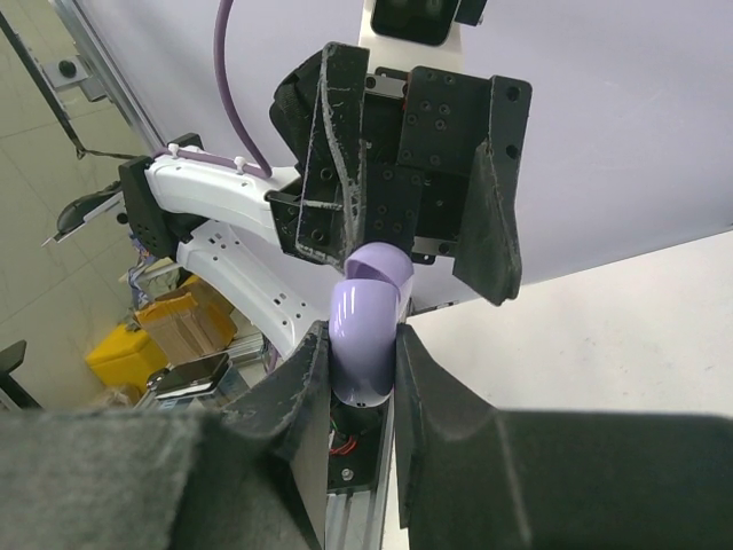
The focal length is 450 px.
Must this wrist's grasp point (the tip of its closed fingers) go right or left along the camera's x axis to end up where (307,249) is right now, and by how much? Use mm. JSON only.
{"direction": "left", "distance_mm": 28}

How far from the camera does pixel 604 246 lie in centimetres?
74.9

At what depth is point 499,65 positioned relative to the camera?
2.073ft

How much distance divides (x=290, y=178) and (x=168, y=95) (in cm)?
46.3

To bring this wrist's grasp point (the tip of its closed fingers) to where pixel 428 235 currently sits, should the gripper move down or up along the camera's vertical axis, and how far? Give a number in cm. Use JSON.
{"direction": "up", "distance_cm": 4.1}

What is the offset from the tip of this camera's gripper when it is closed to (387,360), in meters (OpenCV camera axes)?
(0.007, 0.006, -0.022)

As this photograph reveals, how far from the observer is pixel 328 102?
0.20 m

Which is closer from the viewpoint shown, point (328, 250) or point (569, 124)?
point (328, 250)

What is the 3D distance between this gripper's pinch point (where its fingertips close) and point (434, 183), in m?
0.11

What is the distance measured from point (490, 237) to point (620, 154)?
623 mm

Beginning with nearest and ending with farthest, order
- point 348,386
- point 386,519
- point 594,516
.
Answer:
point 594,516 < point 348,386 < point 386,519

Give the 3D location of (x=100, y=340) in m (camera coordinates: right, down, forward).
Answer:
(-1.605, 0.375, 2.646)

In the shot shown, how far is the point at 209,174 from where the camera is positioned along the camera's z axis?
0.42 metres

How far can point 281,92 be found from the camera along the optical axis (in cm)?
29.4

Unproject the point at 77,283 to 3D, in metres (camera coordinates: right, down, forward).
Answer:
(-1.705, 0.032, 2.587)

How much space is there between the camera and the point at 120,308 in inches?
110.85

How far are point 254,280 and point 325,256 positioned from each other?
31.8cm

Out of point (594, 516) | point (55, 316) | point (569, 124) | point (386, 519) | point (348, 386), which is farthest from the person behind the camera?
point (55, 316)

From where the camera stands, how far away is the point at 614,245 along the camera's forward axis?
2.446ft

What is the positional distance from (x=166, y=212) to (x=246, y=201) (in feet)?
0.47

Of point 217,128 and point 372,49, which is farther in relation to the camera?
point 217,128

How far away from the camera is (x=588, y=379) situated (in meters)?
0.50

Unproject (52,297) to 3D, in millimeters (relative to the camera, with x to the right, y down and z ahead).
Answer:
(-1747, 106, 2437)

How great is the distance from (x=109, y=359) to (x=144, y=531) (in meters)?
2.90

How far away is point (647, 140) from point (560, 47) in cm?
19.3

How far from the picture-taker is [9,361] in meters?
1.77

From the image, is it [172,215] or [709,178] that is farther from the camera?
[709,178]
